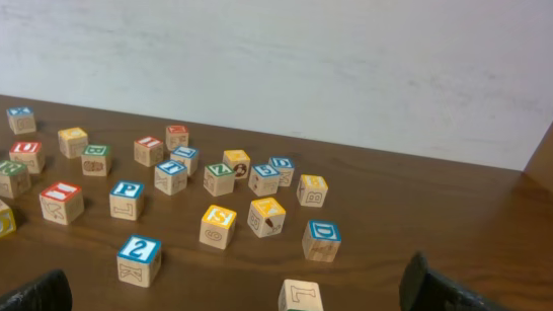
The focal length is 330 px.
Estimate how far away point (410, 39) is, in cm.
52.7
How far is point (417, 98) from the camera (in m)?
0.57
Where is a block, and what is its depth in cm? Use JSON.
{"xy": [140, 252], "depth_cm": 28.3}
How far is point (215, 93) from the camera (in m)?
0.59
